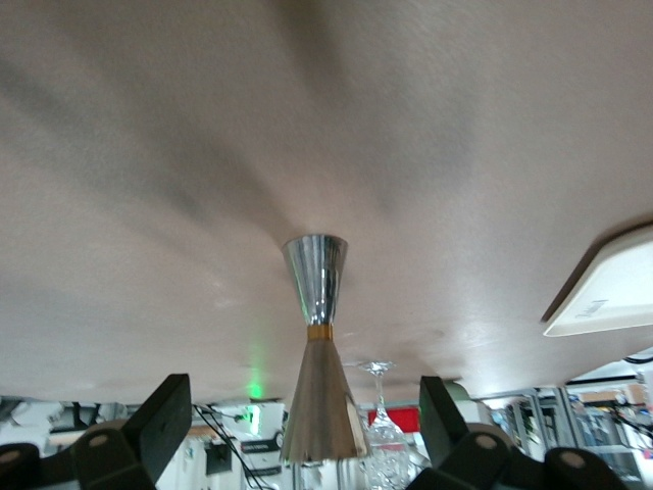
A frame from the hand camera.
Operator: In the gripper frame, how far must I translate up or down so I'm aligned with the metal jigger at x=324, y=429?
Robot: 0.9 inches down
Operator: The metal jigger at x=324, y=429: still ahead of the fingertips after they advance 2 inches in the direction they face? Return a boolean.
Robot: False
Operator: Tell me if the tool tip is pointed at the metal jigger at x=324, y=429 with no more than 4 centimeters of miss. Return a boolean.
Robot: True
